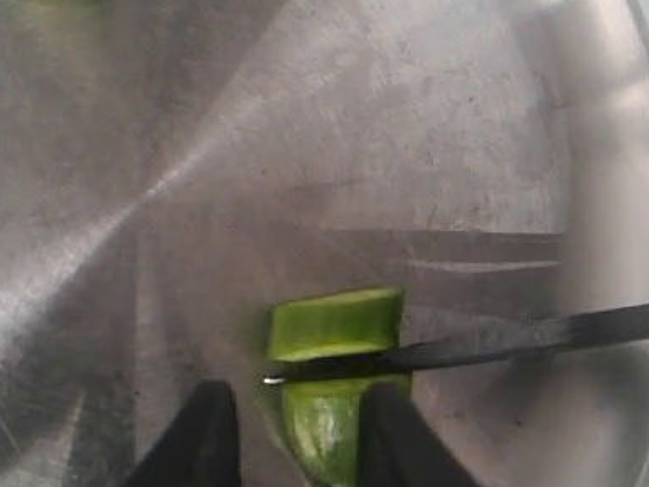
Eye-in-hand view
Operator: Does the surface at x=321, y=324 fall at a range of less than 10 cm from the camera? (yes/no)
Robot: No.
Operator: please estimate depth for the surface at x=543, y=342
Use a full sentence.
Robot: Along the camera's viewing axis, the surface at x=543, y=342 is 19.3 cm out.
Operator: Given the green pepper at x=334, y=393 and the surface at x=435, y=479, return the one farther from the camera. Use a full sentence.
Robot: As for the green pepper at x=334, y=393 and the surface at x=435, y=479, the farther away is the green pepper at x=334, y=393.
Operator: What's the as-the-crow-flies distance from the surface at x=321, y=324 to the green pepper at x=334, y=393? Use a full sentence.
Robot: The Euclidean distance from the surface at x=321, y=324 to the green pepper at x=334, y=393 measures 1.3 cm.
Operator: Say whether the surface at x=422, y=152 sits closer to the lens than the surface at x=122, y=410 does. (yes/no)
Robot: No.
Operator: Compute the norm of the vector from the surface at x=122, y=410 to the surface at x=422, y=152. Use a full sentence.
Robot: Taking depth into account, the surface at x=122, y=410 and the surface at x=422, y=152 are 8.8 cm apart.
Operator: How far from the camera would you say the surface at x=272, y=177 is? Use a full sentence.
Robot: Seen from the camera, the surface at x=272, y=177 lies at a depth of 18.0 cm.
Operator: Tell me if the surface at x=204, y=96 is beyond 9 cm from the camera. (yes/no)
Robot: Yes.
